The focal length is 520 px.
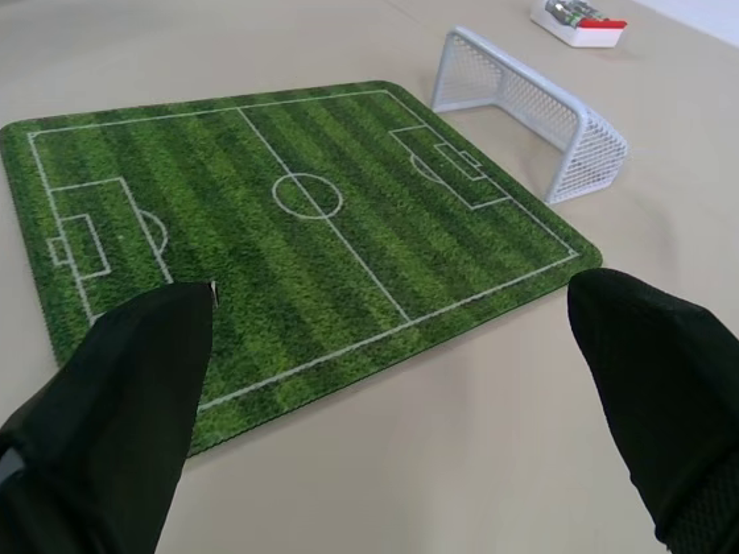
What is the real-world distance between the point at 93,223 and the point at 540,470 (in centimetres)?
19.3

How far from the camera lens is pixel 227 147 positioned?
268 mm

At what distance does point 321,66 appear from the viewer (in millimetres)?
357

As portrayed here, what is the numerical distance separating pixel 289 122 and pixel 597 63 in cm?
32.7

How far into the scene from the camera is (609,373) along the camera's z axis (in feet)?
0.289

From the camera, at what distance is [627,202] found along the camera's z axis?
0.301m

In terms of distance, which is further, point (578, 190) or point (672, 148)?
point (672, 148)

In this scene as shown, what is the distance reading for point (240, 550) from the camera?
13.8cm

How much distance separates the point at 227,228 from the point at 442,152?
139 millimetres

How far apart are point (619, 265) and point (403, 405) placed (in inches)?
5.71

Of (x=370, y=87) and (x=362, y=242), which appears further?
(x=370, y=87)

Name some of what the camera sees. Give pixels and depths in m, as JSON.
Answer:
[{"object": "mat", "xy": [289, 215], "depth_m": 0.238}]

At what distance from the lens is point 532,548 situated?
14.9 cm

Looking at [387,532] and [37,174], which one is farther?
[37,174]

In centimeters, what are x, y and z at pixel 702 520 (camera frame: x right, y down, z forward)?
(4.4, 3.2, 6.8)

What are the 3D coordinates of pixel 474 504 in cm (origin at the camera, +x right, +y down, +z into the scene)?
(3.1, 6.8, 15.6)

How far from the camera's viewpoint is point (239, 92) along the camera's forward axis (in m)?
0.311

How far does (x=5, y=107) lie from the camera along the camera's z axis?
260 mm
